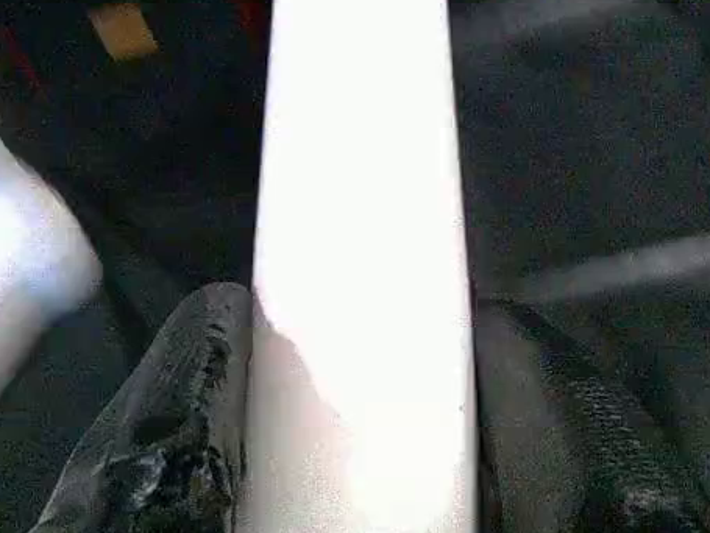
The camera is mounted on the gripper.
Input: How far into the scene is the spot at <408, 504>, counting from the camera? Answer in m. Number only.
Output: 0.088
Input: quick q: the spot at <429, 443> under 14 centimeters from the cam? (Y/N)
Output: Y
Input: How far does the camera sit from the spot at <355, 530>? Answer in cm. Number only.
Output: 8.7
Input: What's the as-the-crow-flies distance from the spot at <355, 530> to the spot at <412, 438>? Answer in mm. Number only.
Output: 16
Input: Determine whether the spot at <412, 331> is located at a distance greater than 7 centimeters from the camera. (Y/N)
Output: Y
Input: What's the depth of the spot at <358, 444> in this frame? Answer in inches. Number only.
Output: 3.6
